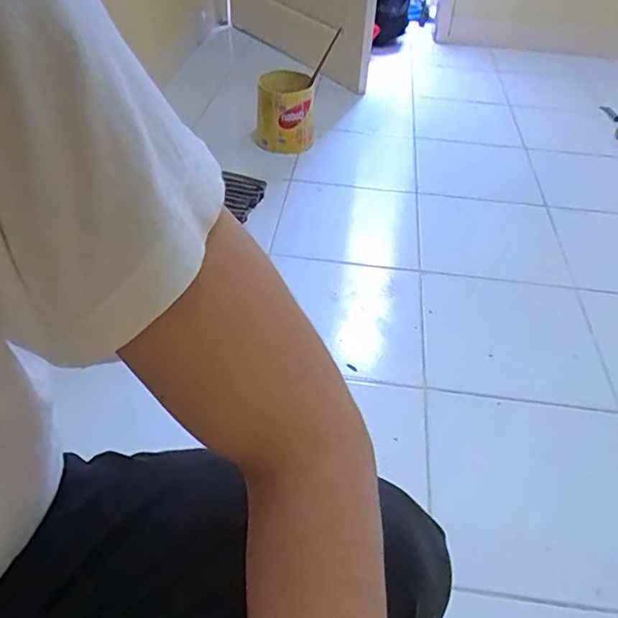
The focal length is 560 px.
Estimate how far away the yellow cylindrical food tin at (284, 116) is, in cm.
141.8
